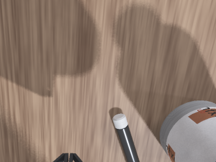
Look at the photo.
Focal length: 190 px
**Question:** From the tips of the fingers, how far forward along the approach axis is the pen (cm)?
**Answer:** 3.4 cm.

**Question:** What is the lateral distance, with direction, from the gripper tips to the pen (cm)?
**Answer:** That's 4.6 cm to the right.

